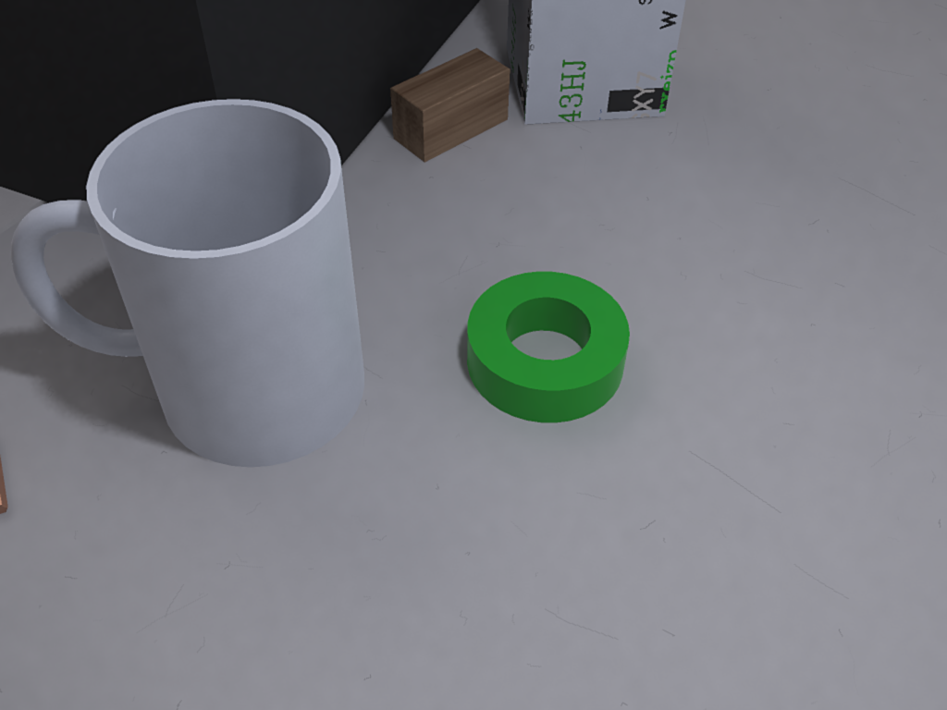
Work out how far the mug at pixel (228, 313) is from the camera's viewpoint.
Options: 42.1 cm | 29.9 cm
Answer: 29.9 cm
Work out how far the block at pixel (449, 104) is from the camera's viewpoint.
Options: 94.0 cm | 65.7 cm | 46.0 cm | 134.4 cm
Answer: 46.0 cm
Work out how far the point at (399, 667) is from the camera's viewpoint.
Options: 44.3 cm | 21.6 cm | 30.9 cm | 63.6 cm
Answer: 30.9 cm
